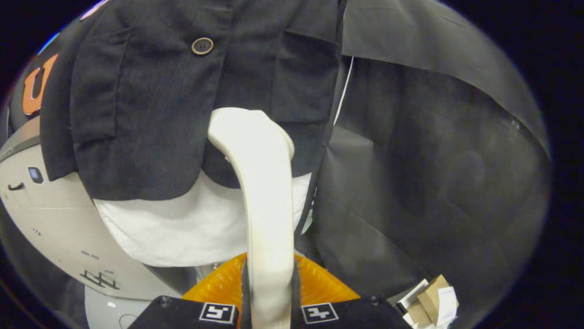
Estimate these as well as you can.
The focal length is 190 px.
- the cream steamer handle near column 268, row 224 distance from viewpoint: 4.5 in.
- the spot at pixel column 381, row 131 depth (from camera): 20.6 in.
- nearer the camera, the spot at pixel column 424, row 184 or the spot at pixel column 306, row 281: The spot at pixel column 306, row 281.
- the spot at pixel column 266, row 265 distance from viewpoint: 3.9 in.
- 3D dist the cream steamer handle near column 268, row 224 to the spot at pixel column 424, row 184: 19.5 in.
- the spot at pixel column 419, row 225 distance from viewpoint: 16.8 in.
